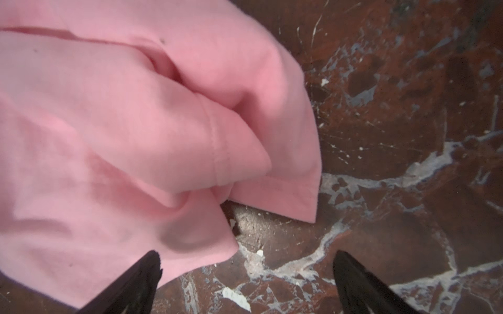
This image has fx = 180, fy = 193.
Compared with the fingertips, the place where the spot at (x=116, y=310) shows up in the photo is lower.
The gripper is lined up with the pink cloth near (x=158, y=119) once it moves 0.032 meters left and 0.069 meters up.
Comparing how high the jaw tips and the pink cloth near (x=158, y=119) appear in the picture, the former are lower.
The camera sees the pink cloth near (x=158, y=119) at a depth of 0.068 meters.
